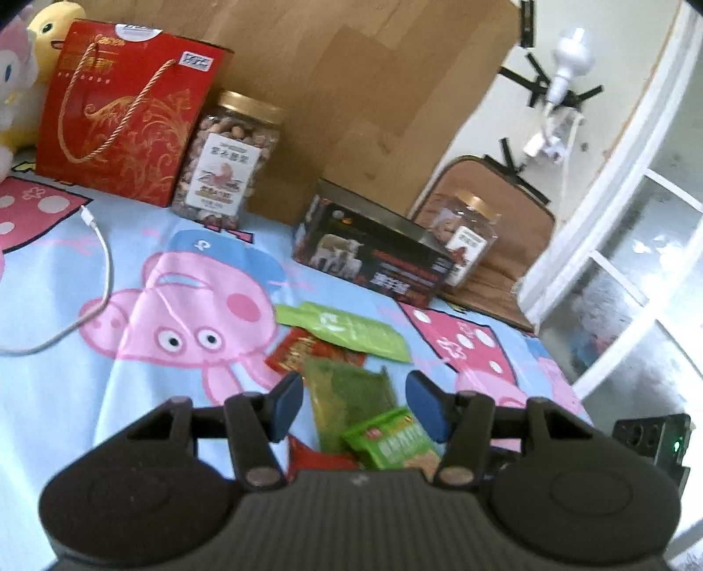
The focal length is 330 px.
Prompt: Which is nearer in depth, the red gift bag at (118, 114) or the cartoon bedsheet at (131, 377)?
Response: The cartoon bedsheet.

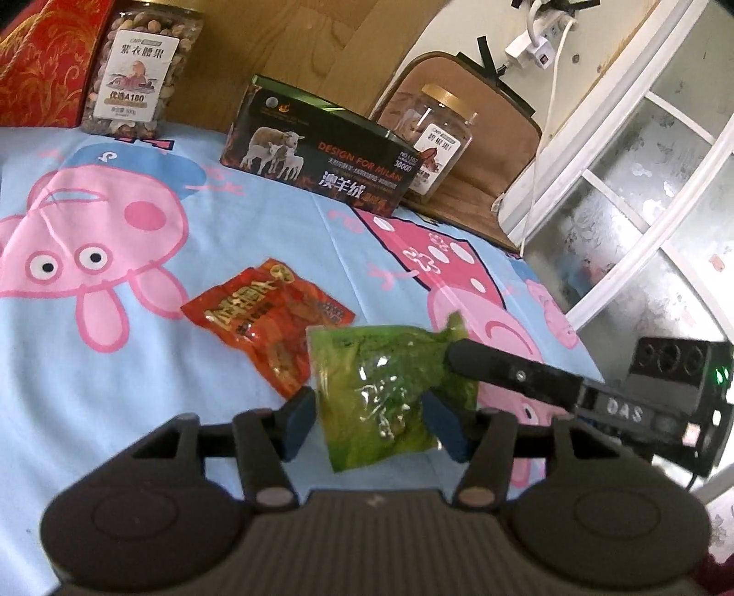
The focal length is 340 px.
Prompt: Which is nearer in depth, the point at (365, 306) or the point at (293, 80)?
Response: The point at (365, 306).

